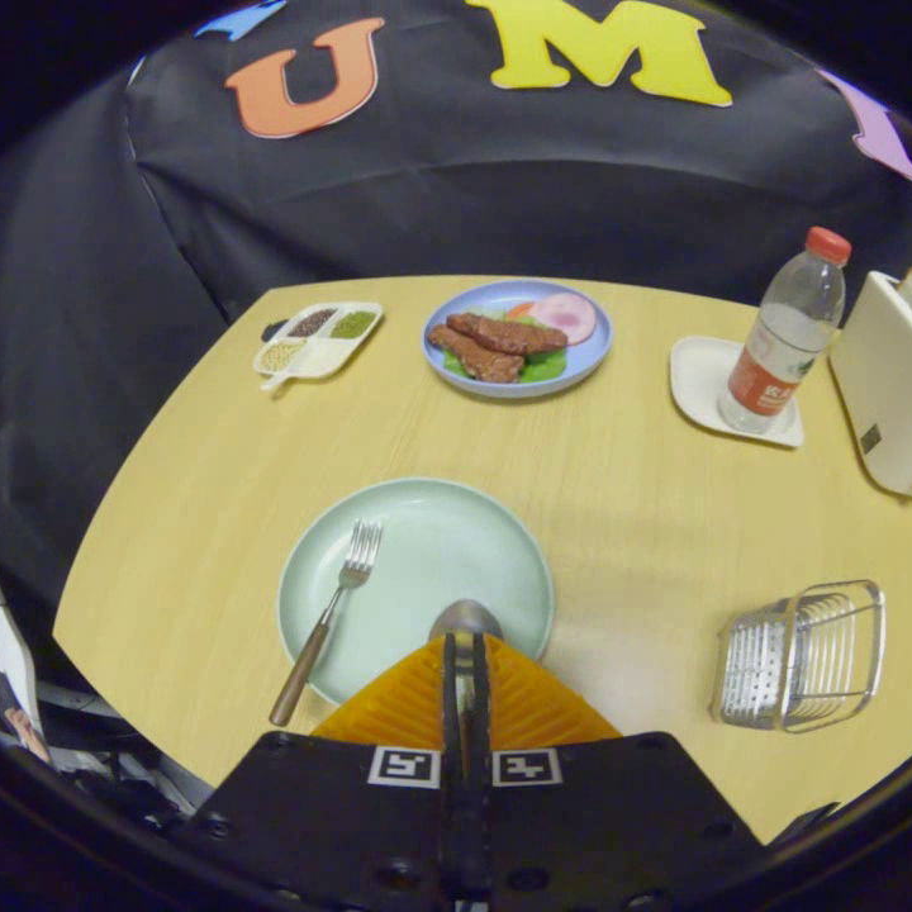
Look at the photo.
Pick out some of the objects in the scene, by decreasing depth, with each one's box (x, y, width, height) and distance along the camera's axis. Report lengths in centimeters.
- white compartment tray: [252, 301, 132, 88]; 46.2 cm
- blue oval plate: [421, 280, 192, 119]; 39.5 cm
- brown cooked meat: [447, 313, 120, 43]; 39.0 cm
- brown cooked meat: [428, 326, 96, 57]; 37.4 cm
- white square plate: [670, 336, 134, 112]; 36.5 cm
- silver fork: [269, 521, 114, 205]; 30.8 cm
- light green plate: [277, 478, 277, 225]; 30.2 cm

